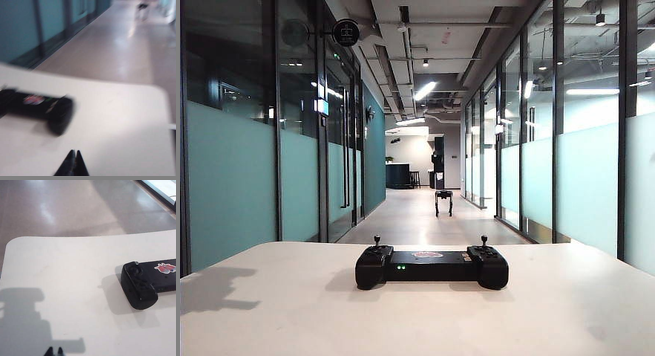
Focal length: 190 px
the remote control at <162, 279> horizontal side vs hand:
right
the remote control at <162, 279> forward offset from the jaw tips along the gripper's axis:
27.4 centimeters
